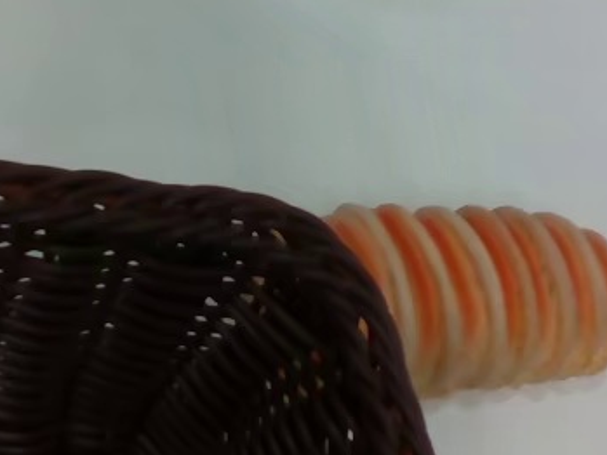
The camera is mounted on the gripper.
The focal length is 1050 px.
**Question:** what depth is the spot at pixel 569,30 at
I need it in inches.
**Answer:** 19.5 in.

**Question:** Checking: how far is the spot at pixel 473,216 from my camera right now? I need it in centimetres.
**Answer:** 35.7 cm.

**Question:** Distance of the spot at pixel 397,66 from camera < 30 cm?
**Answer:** Nope.

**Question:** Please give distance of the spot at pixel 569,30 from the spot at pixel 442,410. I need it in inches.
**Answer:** 8.9 in.

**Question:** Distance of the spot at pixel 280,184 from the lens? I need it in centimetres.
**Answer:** 36.8 cm.

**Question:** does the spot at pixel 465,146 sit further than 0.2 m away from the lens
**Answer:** Yep.

